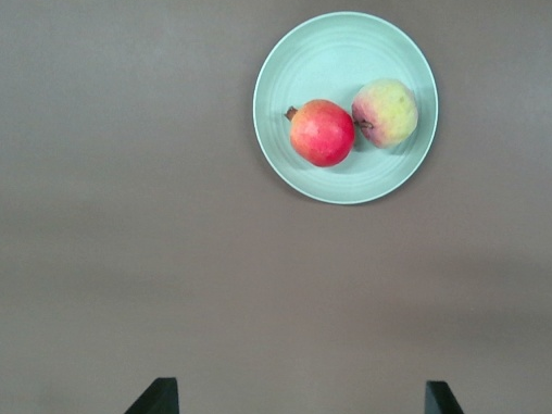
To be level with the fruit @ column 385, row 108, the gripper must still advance 32.2 cm.
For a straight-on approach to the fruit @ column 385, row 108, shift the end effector 7.1 cm to the right and 16.7 cm up.
